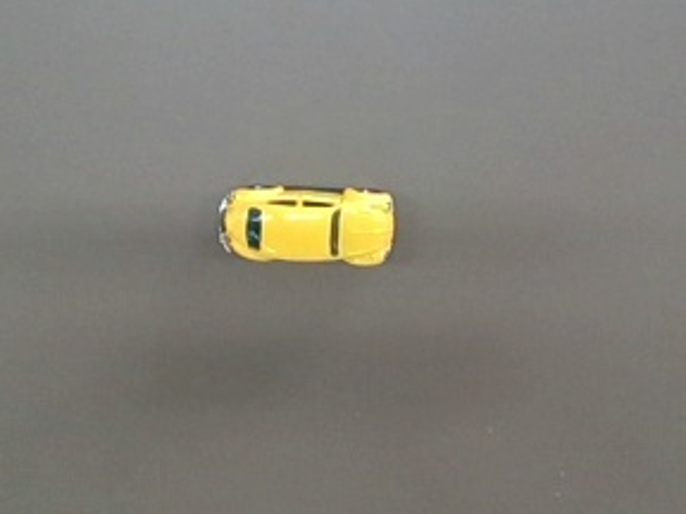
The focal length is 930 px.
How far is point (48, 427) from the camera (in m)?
0.617
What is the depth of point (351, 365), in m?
0.616
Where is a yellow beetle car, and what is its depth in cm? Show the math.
Pixel: (272, 224)
Edge pixels: (219, 222), (393, 228)
Size in the image = √((393 − 219)² + (228 − 222)²) = 174 px
Physical size ≈ 10.8 cm
Depth = focal length × physical size / size in the image = 930 × 10.8 / 174 = 57.7 cm
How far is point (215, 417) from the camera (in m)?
0.620
